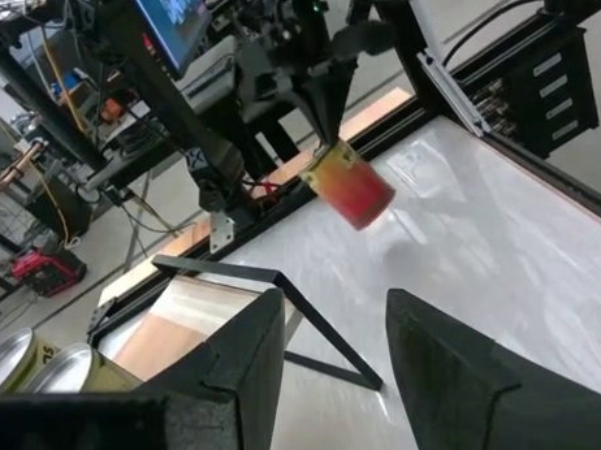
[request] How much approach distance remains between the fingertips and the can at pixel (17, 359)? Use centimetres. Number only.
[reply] 15.1
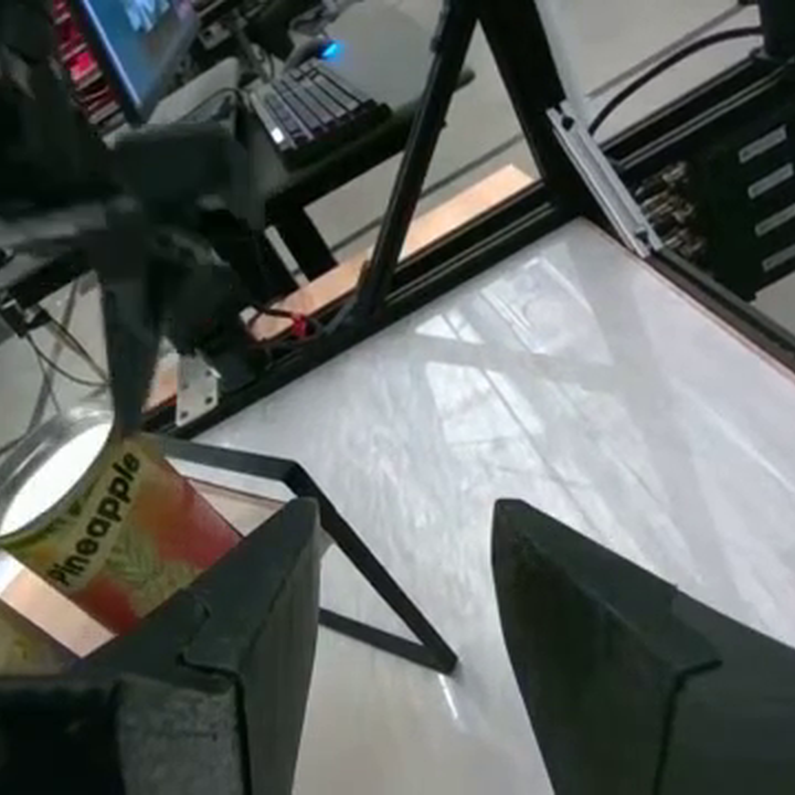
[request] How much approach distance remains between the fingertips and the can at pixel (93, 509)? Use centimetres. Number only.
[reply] 12.7
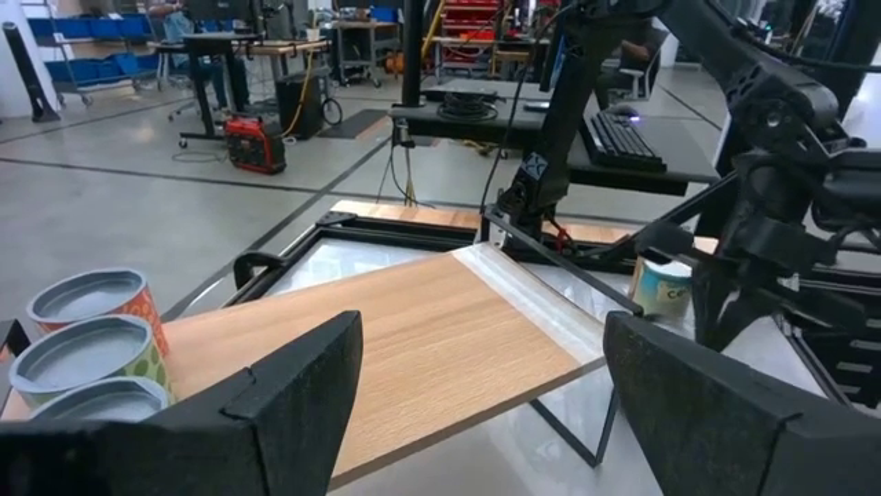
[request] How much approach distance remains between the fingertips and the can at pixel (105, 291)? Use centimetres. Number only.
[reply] 17.8
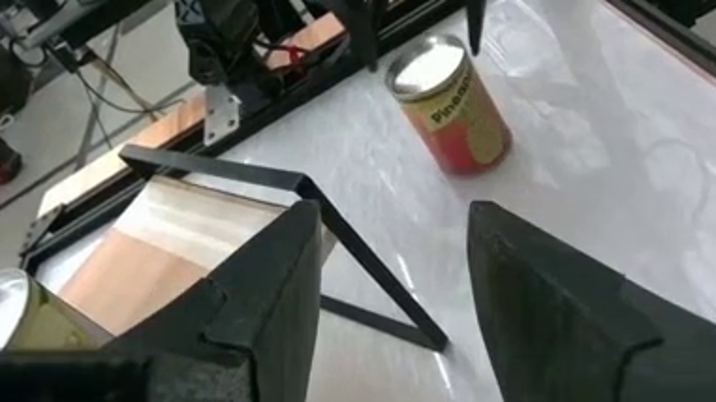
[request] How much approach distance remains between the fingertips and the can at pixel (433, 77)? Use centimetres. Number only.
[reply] 33.5
